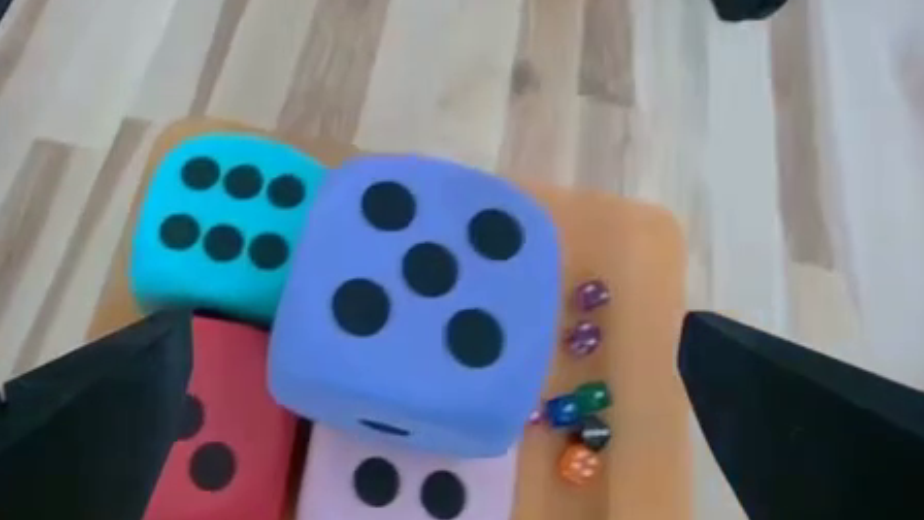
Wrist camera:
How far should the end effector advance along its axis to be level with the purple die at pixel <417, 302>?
Around 0.074 m to go.

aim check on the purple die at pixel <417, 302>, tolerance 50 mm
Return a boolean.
true

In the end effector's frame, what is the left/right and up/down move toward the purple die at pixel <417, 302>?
It's 0.001 m right and 0.033 m down in the gripper's frame.

